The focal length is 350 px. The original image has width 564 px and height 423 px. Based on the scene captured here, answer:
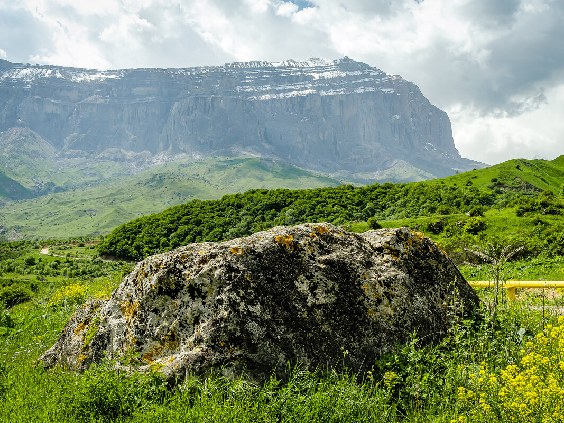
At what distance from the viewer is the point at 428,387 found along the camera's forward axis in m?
4.09

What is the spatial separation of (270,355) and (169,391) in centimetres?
119

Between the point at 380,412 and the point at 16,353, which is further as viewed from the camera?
the point at 16,353

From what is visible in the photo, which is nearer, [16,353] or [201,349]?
[201,349]

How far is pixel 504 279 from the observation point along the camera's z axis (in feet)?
17.1

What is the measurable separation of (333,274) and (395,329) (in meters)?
1.14

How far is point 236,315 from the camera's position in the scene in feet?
14.1

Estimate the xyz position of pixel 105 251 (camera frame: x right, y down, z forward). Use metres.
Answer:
(-25.35, 5.79, 51.44)

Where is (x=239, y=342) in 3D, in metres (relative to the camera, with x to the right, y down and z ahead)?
(-0.51, 1.56, 4.20)

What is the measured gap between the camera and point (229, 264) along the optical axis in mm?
4659

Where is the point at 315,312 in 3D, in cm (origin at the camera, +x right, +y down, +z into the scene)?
(45, 137, 472)

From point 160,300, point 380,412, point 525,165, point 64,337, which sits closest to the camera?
point 380,412

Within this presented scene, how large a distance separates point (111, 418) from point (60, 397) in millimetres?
653

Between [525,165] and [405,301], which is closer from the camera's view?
[405,301]

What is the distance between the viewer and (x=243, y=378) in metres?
4.05

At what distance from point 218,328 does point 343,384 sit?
1596mm

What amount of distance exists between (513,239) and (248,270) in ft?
76.6

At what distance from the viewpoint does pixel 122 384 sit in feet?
12.7

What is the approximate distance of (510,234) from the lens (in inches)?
1005

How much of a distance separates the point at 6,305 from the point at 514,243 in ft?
85.9

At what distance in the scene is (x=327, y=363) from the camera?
174 inches

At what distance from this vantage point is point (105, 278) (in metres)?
14.2

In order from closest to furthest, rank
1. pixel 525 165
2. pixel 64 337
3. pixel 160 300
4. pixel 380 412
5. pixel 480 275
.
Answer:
1. pixel 380 412
2. pixel 160 300
3. pixel 64 337
4. pixel 480 275
5. pixel 525 165
